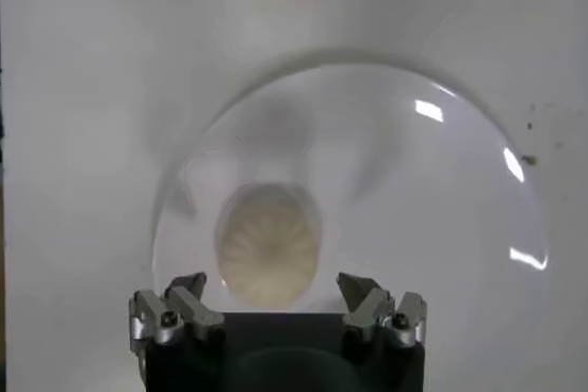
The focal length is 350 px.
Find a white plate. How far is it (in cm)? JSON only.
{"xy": [405, 165], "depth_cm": 28.3}
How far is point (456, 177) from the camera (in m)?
0.282
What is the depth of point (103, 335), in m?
0.282
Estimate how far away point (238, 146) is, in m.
0.263
